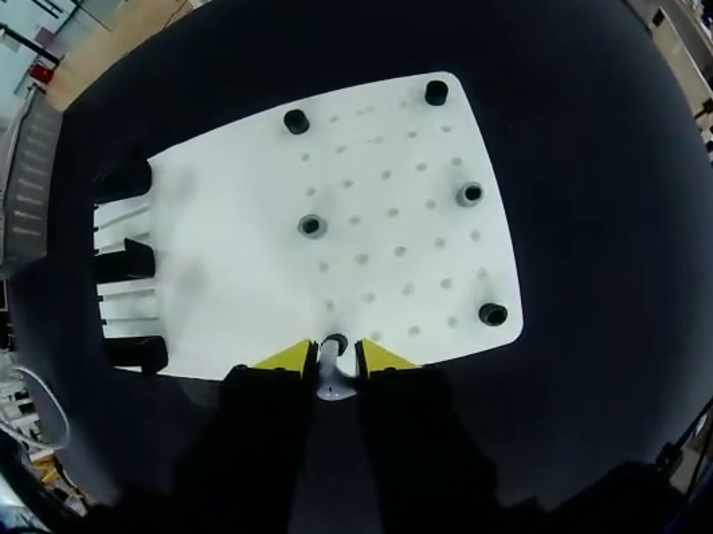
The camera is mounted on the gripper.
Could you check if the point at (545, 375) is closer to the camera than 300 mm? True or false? true
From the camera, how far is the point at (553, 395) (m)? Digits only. 0.135
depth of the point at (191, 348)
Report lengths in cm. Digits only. 15.2
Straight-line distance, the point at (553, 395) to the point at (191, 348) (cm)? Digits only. 23.0
